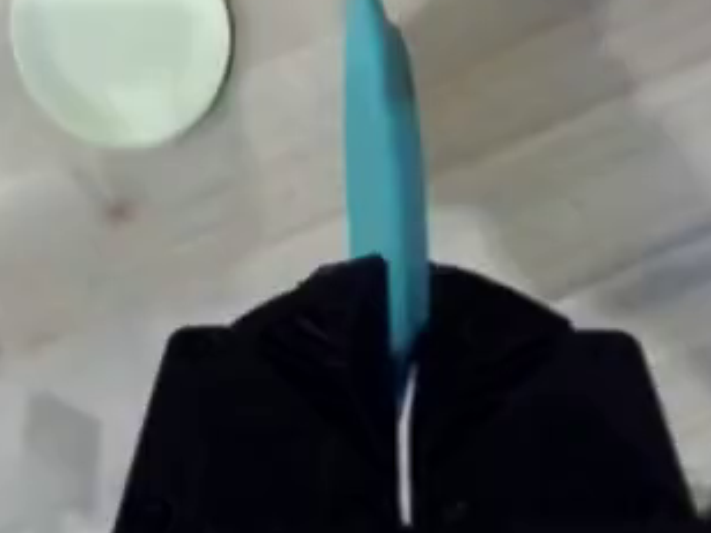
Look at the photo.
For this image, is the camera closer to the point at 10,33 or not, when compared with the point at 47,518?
Yes.

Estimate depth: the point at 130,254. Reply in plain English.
It's roughly 47.9 cm from the lens.

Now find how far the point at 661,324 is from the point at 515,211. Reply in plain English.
approx 10.4 cm

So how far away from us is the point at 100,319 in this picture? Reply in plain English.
That's 49.1 cm.

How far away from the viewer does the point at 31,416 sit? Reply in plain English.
Depth: 51.1 cm.

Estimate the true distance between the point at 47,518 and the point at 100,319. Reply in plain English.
That's roughly 13.4 cm.

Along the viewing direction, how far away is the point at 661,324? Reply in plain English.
Maybe 46.4 cm.

